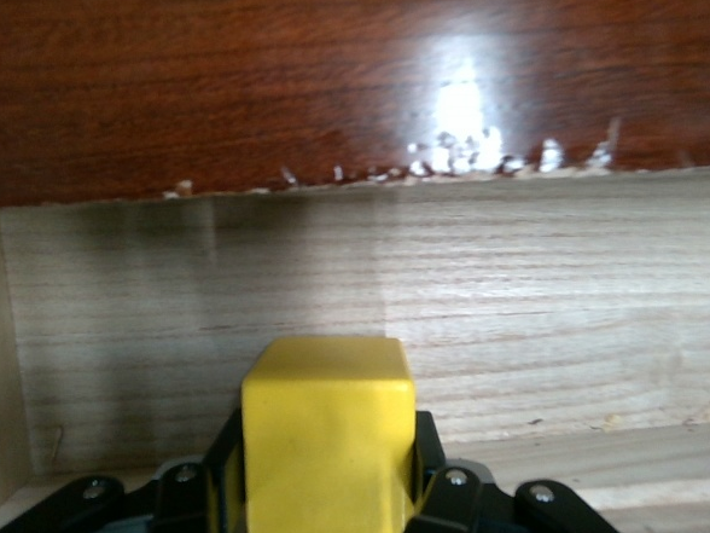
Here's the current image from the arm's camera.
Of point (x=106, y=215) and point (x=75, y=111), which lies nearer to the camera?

Point (x=75, y=111)

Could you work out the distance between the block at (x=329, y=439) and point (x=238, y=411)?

About 3.5 cm

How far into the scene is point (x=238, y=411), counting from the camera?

About 15.2 cm

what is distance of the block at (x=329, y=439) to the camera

About 13.5 cm

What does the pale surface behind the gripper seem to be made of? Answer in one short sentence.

It seems to be made of light-coloured wood.

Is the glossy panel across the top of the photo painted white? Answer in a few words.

No, it's reddish brown.

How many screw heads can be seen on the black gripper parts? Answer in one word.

Four

